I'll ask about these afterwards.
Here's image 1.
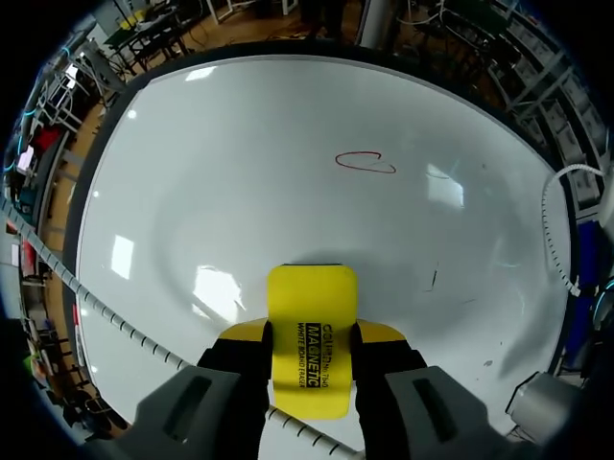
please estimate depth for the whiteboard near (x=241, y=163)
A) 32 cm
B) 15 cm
B
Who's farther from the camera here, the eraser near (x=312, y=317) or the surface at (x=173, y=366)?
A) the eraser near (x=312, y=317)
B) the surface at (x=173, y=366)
B
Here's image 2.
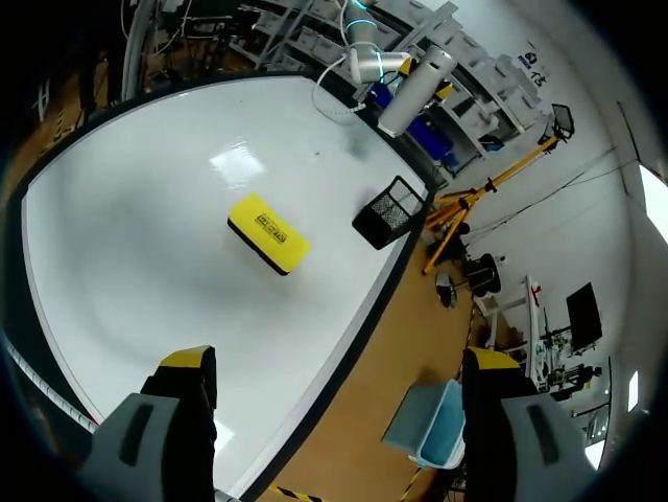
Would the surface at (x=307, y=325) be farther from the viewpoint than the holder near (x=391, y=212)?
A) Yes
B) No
B
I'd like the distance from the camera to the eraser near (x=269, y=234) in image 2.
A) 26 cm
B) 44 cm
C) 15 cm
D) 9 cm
A
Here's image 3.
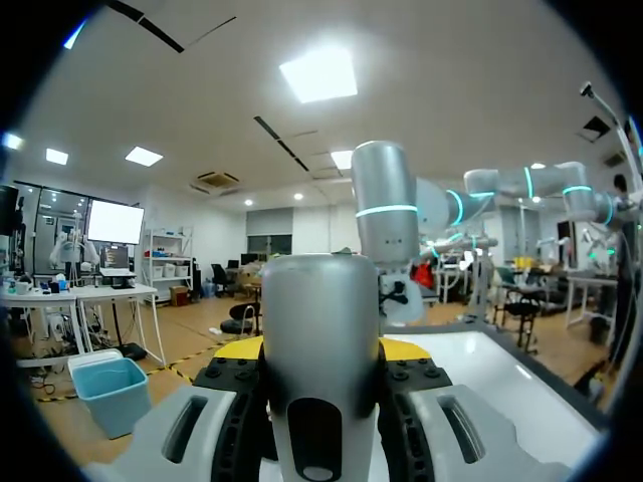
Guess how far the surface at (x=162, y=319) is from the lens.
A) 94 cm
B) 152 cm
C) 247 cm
C
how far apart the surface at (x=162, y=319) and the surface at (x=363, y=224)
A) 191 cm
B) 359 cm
B
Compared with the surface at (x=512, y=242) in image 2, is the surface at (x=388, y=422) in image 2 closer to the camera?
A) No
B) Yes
B
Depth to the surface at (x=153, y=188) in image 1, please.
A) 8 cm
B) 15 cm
B
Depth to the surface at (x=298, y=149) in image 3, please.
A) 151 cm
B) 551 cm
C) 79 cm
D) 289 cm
D
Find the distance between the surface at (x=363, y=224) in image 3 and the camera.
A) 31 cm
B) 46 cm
A
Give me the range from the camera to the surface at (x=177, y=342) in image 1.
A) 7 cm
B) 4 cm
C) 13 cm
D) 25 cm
C
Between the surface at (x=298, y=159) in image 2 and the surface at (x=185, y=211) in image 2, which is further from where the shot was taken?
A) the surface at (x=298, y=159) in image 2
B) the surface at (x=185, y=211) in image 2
A
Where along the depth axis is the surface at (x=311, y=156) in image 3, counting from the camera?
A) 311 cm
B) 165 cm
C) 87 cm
A
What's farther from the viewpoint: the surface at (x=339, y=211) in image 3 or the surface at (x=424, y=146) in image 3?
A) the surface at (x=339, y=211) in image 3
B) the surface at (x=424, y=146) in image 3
A
